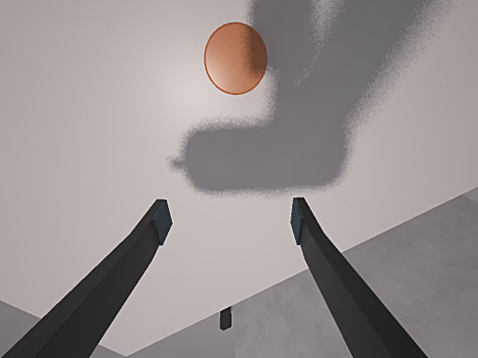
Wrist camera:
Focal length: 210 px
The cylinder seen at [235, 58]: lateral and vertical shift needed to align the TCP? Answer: 0.1 inches to the right and 2.9 inches up
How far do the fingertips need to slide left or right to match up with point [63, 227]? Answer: 6.5 inches to the left
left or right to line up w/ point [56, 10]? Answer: left
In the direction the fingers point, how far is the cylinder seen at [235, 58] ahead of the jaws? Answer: 1.7 inches
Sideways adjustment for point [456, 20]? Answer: 5.6 inches to the right
